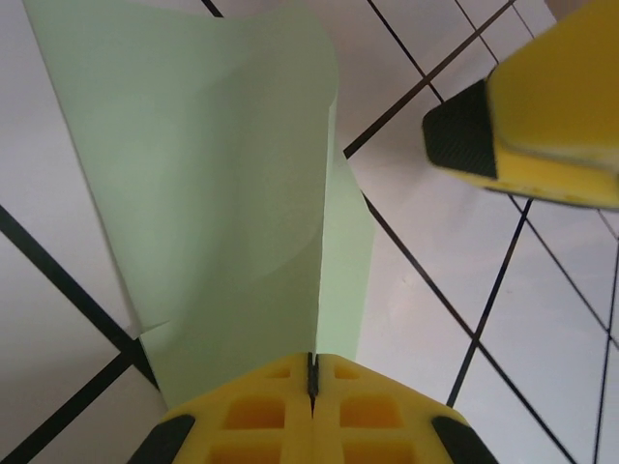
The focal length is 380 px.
camera depth of pixel (x=476, y=210) = 20.3 centimeters
3D distance between pixel (x=564, y=345) and pixel (x=39, y=80) = 26.3 centimeters
distance from camera to pixel (x=212, y=182) = 12.2 centimeters
pixel (x=564, y=345) depth estimate = 21.1 centimeters
distance camera to pixel (x=454, y=212) = 19.1 centimeters
Euclidean pixel (x=454, y=212)–pixel (x=346, y=170) = 6.8 centimeters
closer to camera (pixel (x=346, y=170) vs pixel (x=171, y=206)) = pixel (x=171, y=206)
